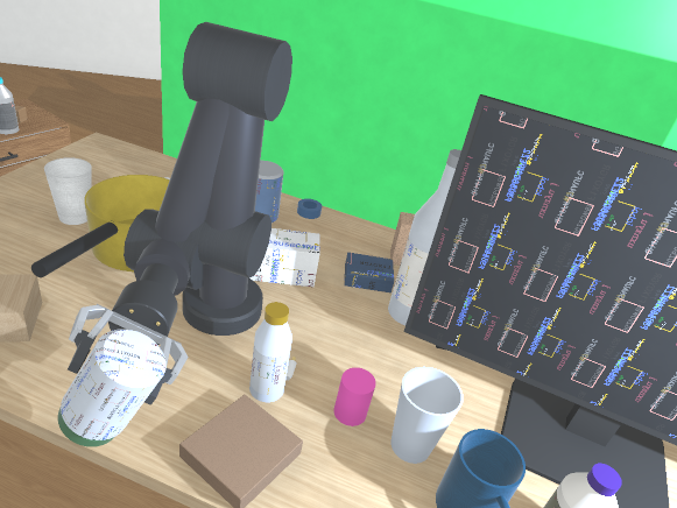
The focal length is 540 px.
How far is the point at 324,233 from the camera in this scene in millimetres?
1105

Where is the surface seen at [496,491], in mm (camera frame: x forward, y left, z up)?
(577, -169, -253)

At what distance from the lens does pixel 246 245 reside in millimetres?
738

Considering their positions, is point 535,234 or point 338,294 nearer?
point 535,234

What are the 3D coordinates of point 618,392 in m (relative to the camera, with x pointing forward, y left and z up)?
(0.698, -0.358, -0.177)

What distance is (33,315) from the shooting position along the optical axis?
0.771 metres

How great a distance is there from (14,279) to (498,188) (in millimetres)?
674

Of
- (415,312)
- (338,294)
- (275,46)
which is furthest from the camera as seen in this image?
(338,294)

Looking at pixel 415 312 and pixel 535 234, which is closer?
pixel 535 234

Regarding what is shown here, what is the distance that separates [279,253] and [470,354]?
1.153 ft

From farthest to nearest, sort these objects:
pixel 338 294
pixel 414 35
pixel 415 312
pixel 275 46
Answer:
pixel 414 35
pixel 338 294
pixel 415 312
pixel 275 46

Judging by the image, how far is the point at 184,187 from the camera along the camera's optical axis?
27.97 inches

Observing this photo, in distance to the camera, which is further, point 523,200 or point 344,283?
point 344,283

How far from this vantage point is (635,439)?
779 millimetres

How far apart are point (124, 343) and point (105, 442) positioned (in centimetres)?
12.3

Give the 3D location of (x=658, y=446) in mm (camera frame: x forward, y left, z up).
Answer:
(775, -457, -275)

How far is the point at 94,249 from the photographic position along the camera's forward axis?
91.6cm

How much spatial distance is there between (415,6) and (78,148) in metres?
0.815

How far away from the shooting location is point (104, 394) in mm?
522

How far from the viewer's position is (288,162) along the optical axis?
4.930ft

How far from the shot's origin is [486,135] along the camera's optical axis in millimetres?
610

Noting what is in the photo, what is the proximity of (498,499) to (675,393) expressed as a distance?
272 millimetres

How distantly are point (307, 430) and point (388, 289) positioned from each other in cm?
34.0
